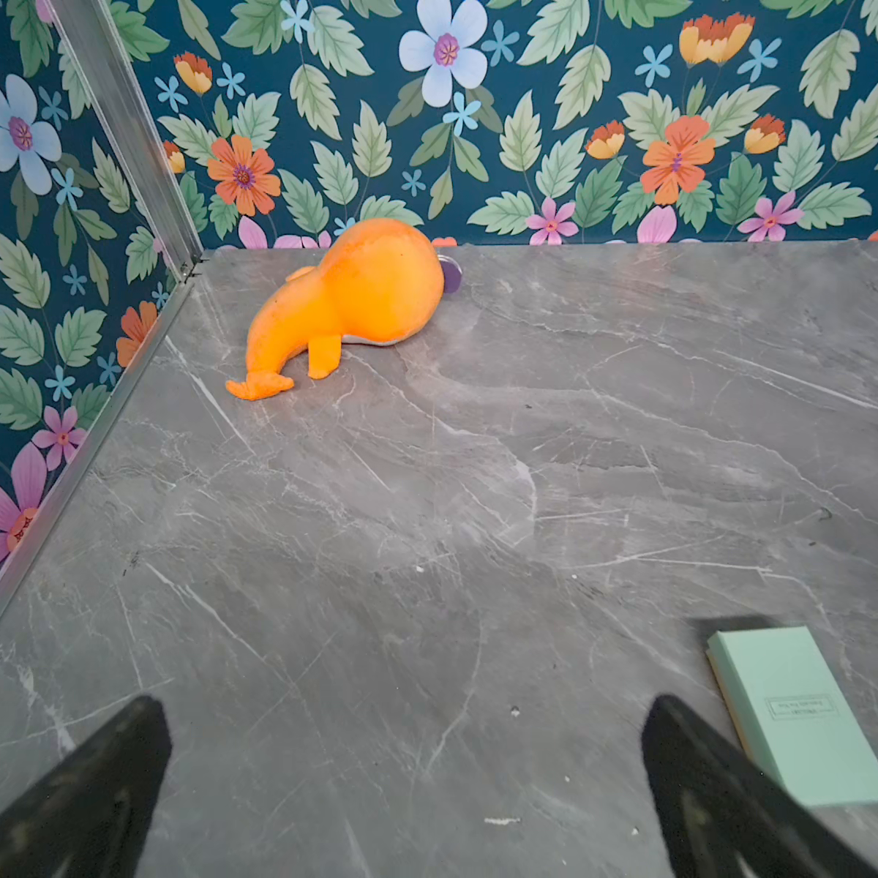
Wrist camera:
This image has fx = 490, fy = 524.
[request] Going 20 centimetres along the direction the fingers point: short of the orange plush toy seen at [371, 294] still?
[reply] yes
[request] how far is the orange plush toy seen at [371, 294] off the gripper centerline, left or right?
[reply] left: 3.7 centimetres
